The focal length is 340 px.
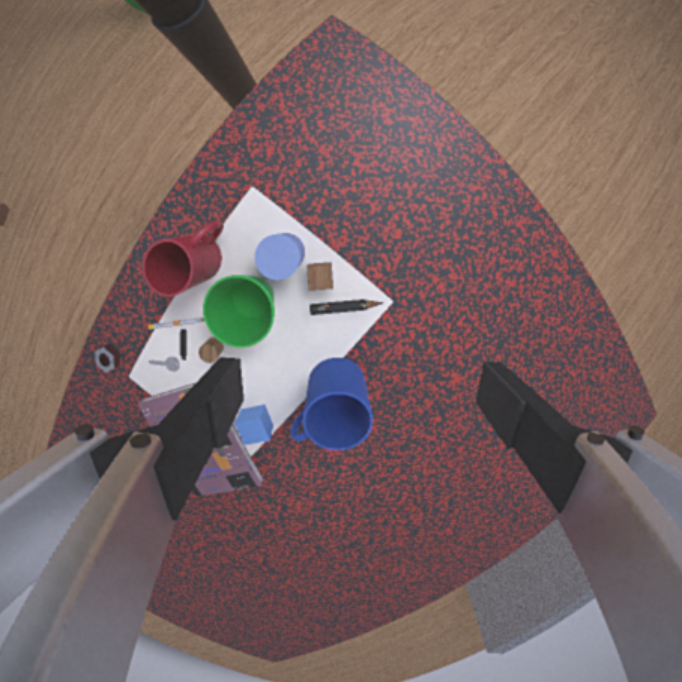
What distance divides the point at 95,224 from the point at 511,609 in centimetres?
327.9

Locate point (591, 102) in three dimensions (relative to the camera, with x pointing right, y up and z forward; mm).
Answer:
(1247, 1148, 1082)

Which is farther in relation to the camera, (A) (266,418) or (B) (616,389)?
(B) (616,389)

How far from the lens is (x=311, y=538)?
620mm

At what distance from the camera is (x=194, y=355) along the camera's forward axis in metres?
0.483

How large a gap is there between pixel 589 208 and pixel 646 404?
1.163 metres

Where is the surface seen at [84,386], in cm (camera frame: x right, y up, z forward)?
(-46.2, -8.7, 49.9)

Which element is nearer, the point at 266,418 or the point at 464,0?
the point at 266,418

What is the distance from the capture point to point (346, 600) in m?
0.714

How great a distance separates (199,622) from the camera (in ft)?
2.587

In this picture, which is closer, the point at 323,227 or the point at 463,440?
the point at 323,227

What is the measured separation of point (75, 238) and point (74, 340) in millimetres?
529

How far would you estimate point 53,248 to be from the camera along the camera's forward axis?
1.246 meters

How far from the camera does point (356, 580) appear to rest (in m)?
0.680

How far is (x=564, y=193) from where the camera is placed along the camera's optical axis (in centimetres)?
124.4

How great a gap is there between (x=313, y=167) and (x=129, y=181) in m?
1.258

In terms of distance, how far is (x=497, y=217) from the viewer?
42.9 cm
